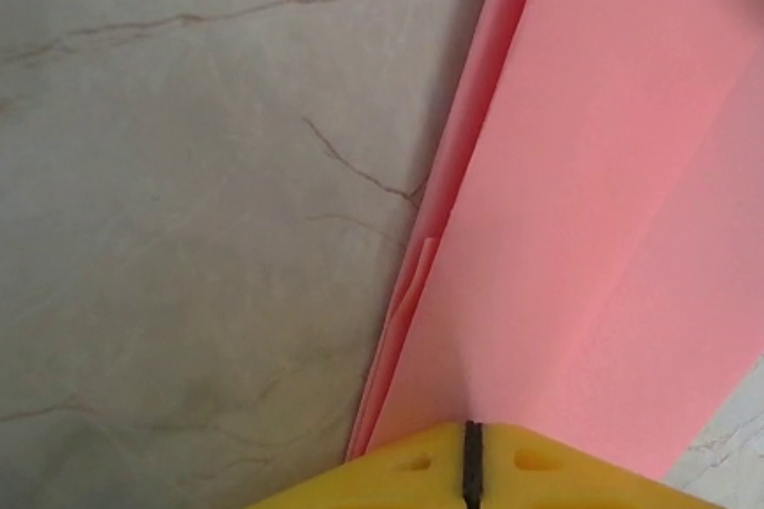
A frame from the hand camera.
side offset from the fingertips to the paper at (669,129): right by 3 cm
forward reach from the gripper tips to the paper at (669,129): 3 cm
